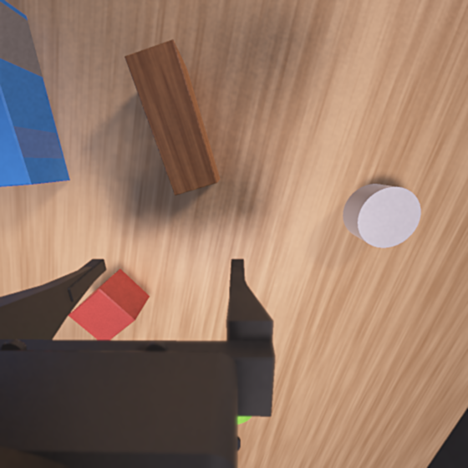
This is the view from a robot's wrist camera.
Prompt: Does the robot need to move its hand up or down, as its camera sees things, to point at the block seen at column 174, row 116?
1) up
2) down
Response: 1

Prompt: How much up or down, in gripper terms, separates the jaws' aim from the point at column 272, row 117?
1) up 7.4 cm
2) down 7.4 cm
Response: 1

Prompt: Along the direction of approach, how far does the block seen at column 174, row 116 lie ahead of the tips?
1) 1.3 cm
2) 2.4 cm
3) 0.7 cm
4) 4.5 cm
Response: 2

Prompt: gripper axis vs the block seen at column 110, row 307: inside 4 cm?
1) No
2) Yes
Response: 1

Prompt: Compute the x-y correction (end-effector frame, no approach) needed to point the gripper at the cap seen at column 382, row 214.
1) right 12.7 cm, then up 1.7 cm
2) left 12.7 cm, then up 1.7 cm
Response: 1

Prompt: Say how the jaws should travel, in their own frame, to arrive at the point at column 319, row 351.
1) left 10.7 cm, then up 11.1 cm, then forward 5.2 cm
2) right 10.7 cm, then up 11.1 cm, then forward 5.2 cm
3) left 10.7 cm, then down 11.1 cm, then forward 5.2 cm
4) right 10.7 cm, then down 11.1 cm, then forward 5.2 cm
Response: 4

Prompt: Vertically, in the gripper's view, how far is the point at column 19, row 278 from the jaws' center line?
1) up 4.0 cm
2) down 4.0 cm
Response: 2

